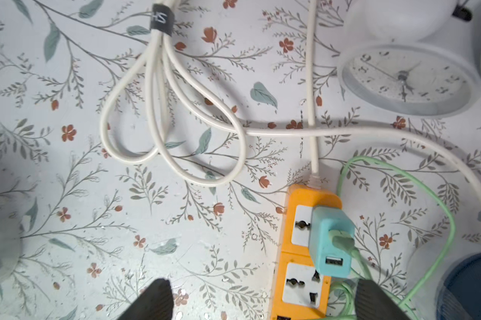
In image terms, the vertical direction the orange power strip must move to reach the teal charger plug is up.
The correct sideways move for the gripper to avoid the teal charger plug is to the left.
The sideways direction that takes the gripper toward the orange power strip is right.
